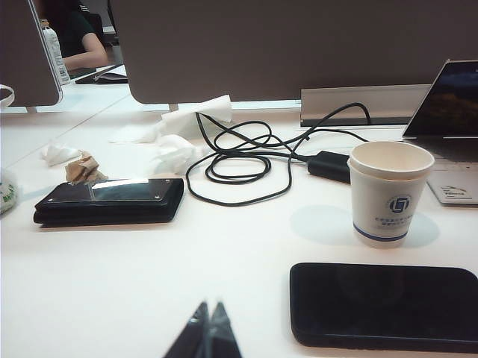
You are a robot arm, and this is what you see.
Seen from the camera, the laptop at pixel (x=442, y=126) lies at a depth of 54.1 cm.
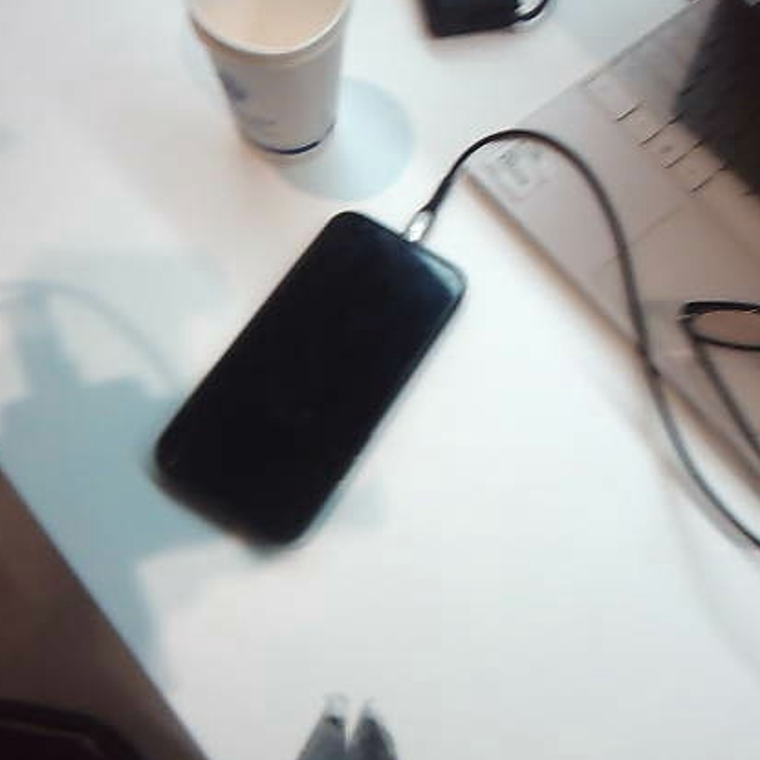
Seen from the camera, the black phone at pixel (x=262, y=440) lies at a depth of 38.8 cm.
